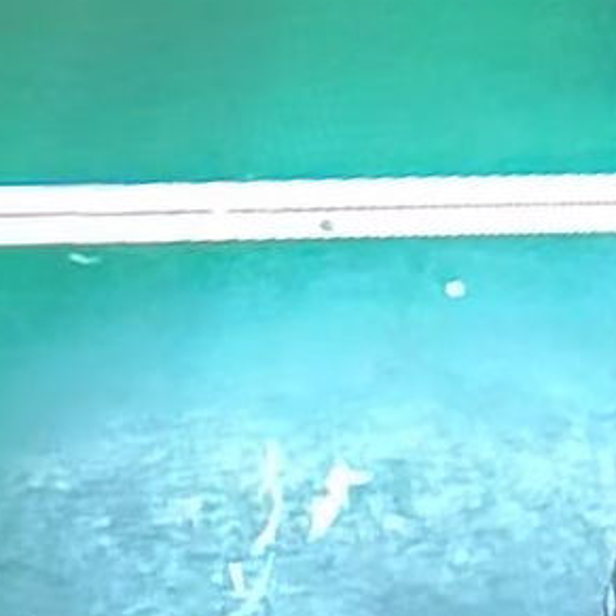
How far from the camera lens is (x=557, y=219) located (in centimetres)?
77.5

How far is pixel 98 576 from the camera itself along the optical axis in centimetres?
59.3

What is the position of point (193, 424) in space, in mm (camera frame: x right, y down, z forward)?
(-53, 53, 653)

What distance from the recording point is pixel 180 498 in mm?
624

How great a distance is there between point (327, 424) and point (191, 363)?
0.246ft

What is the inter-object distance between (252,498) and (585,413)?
0.167 m

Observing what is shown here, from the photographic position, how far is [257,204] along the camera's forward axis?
76.4 cm

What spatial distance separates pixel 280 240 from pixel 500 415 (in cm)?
15.4

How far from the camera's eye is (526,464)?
652mm

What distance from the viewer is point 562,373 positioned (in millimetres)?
695

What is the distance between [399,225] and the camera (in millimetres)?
761

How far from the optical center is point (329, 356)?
2.268ft

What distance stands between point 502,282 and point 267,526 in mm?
205

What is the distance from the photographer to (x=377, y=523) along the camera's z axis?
61.9 cm

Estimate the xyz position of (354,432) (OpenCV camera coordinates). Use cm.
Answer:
(2.1, 5.7, 65.9)

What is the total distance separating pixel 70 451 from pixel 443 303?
208 mm

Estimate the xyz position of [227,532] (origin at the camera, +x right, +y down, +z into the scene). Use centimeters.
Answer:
(-3.5, 9.5, 61.2)
